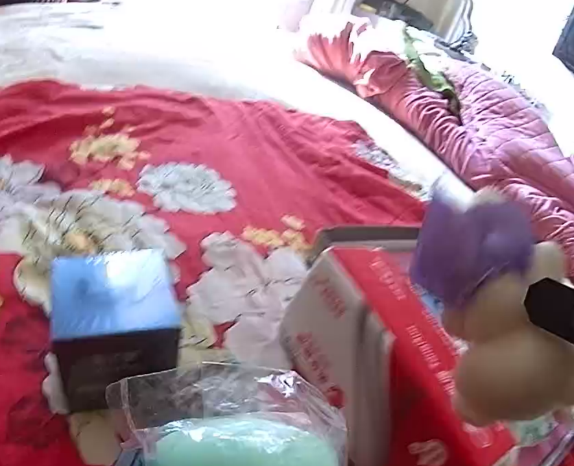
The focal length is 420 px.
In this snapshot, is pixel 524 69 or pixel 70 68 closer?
pixel 70 68

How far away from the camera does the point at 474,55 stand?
2684mm

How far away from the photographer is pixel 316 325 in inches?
11.10

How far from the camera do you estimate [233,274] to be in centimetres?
35.8

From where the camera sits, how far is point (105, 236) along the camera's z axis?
0.353 metres

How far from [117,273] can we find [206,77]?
2.283 feet

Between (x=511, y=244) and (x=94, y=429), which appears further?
(x=94, y=429)

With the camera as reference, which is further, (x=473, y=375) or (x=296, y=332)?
(x=296, y=332)

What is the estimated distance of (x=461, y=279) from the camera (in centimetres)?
14.5

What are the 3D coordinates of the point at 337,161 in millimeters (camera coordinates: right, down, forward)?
(75, -108, 617)

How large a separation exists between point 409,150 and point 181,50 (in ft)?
1.977

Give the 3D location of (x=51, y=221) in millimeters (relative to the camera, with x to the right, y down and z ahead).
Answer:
(-214, -22, 348)

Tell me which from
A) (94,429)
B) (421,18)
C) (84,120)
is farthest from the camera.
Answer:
(421,18)

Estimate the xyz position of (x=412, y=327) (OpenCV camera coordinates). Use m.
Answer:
(0.081, 0.057, 0.257)

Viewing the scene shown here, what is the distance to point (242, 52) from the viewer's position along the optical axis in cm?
115.8

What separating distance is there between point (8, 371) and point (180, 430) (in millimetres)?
201

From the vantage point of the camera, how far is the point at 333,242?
0.429 meters

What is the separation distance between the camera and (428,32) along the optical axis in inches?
116.68

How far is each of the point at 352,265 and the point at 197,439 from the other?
0.678 feet

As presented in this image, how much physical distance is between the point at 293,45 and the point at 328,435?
134.8cm

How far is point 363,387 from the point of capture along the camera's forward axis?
24.7 cm

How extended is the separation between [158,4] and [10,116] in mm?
2482

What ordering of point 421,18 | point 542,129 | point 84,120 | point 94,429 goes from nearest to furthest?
point 94,429 → point 84,120 → point 542,129 → point 421,18
